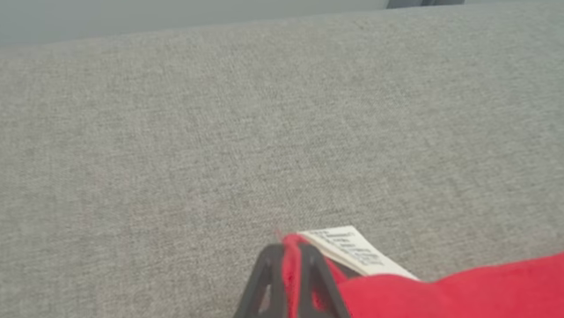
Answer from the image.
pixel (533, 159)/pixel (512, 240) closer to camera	Pixel (512, 240).
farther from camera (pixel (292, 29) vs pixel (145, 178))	Pixel (292, 29).
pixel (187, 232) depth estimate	5.2 in.
